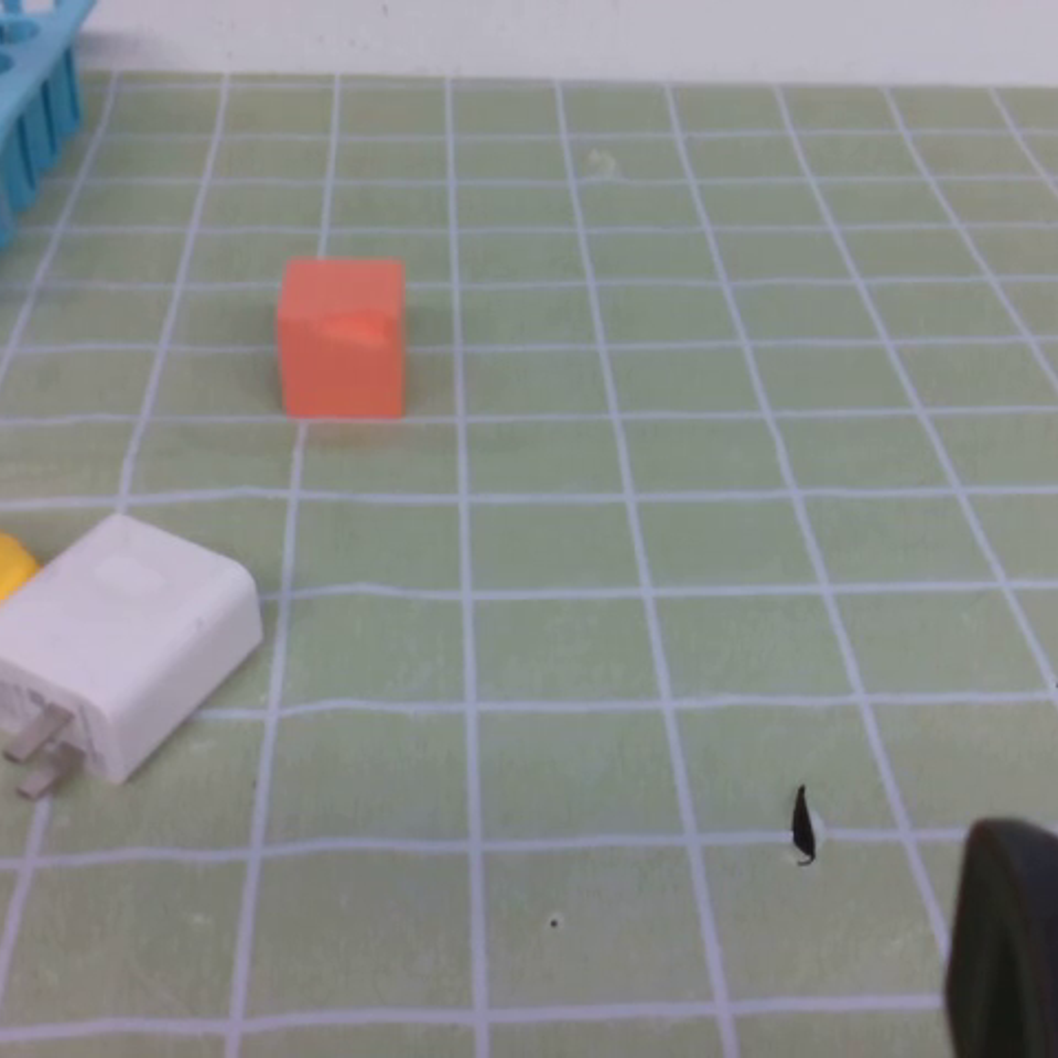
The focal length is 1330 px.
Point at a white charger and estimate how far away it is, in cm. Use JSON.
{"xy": [113, 640], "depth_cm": 31.3}
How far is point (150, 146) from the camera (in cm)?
58.2
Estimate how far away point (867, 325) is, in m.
0.49
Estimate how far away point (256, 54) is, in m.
0.64
